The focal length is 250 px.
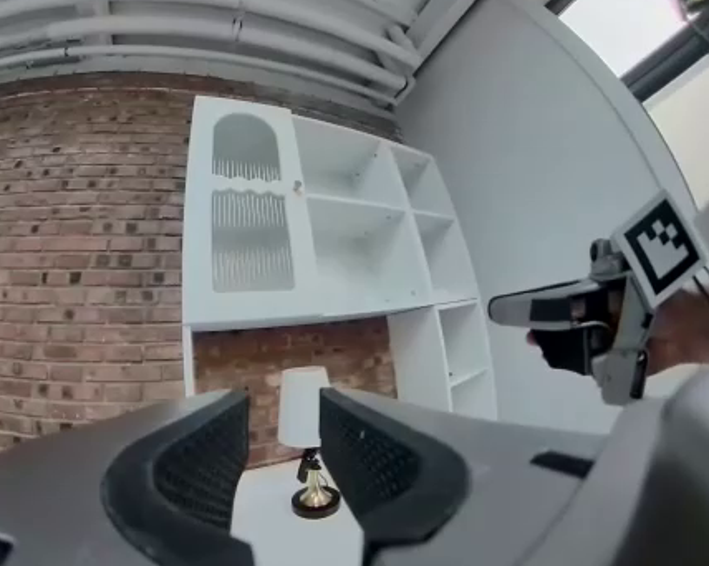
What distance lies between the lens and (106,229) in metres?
0.546

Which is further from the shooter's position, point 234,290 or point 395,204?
point 395,204

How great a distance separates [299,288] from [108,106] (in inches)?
47.10

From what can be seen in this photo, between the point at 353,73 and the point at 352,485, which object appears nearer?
the point at 352,485

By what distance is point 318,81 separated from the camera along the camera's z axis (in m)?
1.231

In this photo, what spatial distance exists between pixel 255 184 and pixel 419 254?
1.861ft

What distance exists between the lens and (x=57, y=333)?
401mm

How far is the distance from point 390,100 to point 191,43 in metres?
1.208

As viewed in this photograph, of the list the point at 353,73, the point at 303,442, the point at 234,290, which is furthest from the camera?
the point at 353,73

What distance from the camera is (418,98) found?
5.015 feet

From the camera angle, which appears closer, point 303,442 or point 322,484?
point 303,442

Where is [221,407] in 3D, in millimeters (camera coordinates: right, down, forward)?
(-50, 51, 85)

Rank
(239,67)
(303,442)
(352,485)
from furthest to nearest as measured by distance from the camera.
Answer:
(239,67), (303,442), (352,485)

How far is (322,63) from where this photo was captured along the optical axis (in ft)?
3.453

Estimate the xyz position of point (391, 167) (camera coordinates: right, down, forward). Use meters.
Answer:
(0.156, -0.432, 0.923)

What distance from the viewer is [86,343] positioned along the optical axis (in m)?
0.457

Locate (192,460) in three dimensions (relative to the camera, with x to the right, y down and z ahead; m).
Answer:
(-0.049, 0.062, 0.063)

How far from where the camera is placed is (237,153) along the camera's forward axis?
1.786 ft

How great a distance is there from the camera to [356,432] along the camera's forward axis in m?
0.093

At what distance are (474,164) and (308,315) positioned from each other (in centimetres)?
129.2

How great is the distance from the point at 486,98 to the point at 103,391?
6.948 feet

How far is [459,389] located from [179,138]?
5.140ft

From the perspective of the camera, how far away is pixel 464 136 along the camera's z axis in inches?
52.25
